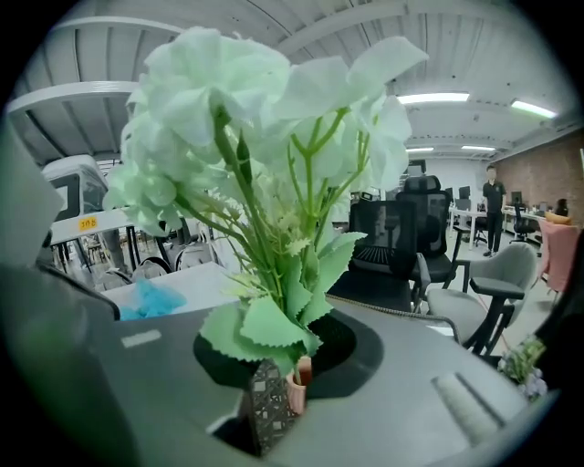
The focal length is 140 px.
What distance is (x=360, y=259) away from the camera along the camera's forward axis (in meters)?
0.92

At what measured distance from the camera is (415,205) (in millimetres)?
698

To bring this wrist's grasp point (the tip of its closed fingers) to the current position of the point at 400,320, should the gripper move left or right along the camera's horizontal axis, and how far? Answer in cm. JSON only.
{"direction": "right", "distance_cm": 31.0}

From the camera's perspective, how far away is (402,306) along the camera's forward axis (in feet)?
1.75

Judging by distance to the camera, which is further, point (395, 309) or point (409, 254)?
point (409, 254)

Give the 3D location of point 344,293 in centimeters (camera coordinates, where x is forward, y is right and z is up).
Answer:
(74.9, 30.8, -38.3)

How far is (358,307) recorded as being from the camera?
0.38 m

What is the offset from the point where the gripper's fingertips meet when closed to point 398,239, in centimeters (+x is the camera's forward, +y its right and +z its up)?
(66.3, 69.4, -1.5)

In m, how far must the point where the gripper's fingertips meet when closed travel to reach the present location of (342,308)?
0.39

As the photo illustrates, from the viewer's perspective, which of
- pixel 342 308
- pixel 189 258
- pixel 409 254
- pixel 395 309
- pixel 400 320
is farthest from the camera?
pixel 189 258

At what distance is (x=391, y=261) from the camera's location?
79.5 centimetres

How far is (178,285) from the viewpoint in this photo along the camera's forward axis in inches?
23.30

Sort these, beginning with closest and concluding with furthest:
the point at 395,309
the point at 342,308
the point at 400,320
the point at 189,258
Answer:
the point at 400,320
the point at 342,308
the point at 395,309
the point at 189,258

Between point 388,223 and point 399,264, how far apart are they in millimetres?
278

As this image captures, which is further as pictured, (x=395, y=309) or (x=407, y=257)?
(x=407, y=257)

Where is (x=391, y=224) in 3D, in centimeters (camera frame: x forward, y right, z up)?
(80.8, 65.6, 2.8)

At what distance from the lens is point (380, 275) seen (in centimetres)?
85.8

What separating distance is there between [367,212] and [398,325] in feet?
2.59

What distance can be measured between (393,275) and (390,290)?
0.18m

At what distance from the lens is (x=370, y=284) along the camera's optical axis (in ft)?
2.56

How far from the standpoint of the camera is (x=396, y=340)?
0.24m

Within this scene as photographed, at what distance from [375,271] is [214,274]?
1.07 meters

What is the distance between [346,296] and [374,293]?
0.557 feet

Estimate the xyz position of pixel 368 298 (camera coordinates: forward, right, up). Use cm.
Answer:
(65.6, 41.4, -38.3)

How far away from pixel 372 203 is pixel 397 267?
0.47m

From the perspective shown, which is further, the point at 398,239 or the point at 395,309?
the point at 398,239
